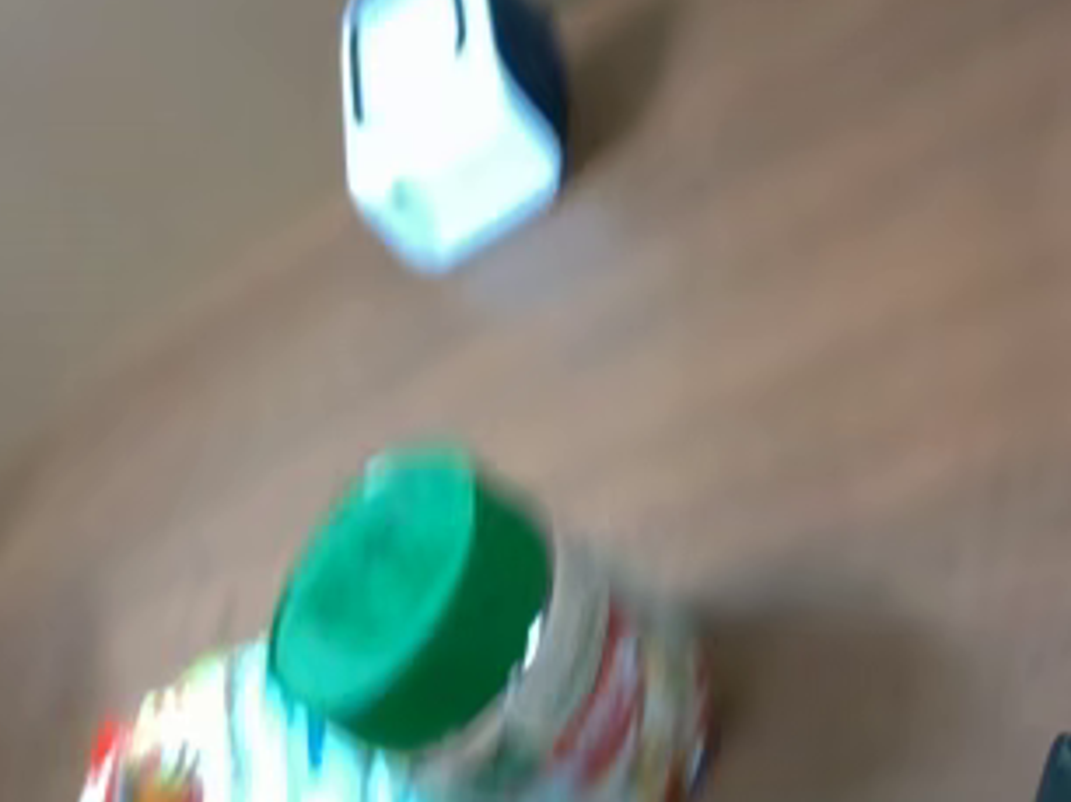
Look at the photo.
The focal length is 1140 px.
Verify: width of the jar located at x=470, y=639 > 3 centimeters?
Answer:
Yep
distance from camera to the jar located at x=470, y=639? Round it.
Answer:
About 22 centimeters
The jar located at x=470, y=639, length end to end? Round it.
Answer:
About 10 centimeters
